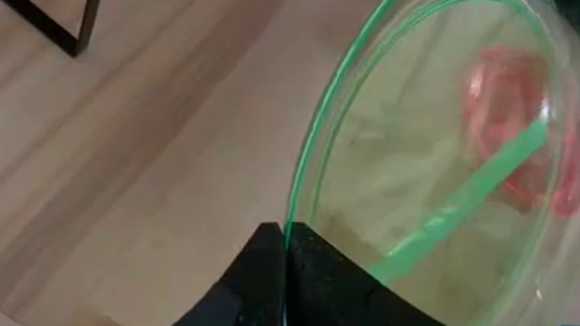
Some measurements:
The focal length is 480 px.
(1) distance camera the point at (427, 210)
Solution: 15.7 cm
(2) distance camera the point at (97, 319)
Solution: 23.0 cm
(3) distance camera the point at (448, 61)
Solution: 15.5 cm
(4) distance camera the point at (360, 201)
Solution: 14.8 cm
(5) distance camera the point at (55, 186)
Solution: 23.9 cm
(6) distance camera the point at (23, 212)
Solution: 22.8 cm
